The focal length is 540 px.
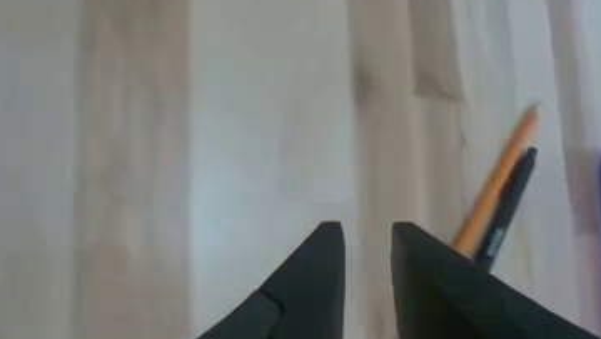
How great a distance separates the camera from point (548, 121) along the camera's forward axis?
1.182ft

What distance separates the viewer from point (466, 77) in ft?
1.067

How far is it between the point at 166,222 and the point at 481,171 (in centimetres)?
19.1

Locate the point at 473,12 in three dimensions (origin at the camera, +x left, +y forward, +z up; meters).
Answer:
(-0.109, 0.336, 0.099)

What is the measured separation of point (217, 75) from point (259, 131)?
31mm

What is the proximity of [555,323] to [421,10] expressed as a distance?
0.275 meters

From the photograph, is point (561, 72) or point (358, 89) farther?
point (561, 72)

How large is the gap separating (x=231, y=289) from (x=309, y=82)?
10.6cm

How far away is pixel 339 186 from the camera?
0.888 feet

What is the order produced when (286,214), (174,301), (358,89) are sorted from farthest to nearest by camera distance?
(358,89)
(286,214)
(174,301)

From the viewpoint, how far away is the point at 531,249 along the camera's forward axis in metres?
0.336

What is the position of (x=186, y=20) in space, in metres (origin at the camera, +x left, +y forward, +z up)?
(0.051, 0.241, 0.066)

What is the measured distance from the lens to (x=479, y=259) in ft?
1.005

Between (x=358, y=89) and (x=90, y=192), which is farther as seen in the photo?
(x=358, y=89)

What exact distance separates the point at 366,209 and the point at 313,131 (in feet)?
0.160

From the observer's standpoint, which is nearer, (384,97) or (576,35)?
(384,97)

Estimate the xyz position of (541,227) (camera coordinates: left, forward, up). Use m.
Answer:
(-0.154, 0.343, -0.037)

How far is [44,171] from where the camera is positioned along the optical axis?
0.676 feet

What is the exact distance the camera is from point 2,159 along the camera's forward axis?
20.0cm

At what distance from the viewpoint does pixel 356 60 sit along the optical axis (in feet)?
0.936

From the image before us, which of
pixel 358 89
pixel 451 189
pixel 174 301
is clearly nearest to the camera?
pixel 174 301

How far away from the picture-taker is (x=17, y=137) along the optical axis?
0.666 ft

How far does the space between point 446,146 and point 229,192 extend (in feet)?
0.448
